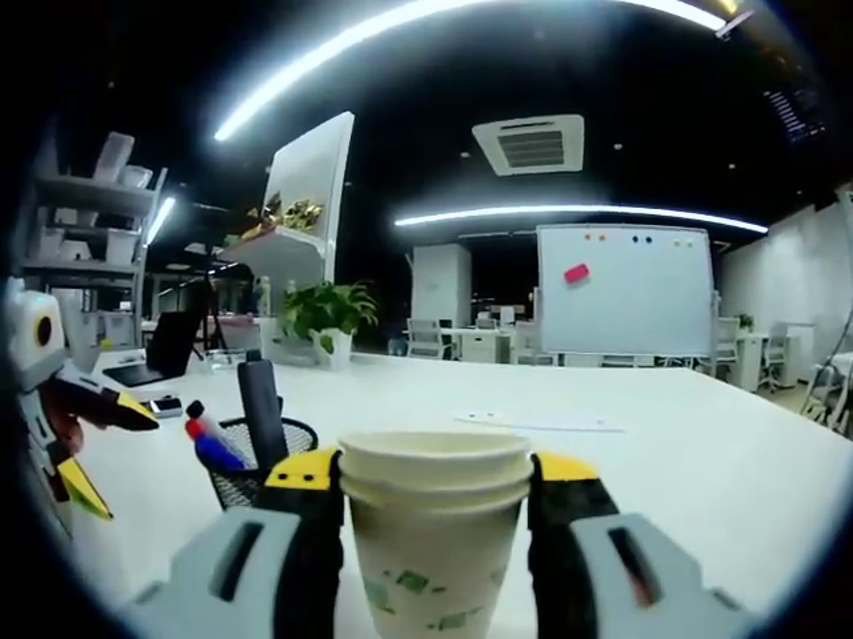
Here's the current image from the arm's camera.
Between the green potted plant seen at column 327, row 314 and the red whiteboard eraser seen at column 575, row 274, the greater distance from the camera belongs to the red whiteboard eraser.
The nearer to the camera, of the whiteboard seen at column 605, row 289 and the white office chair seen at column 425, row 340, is the whiteboard.
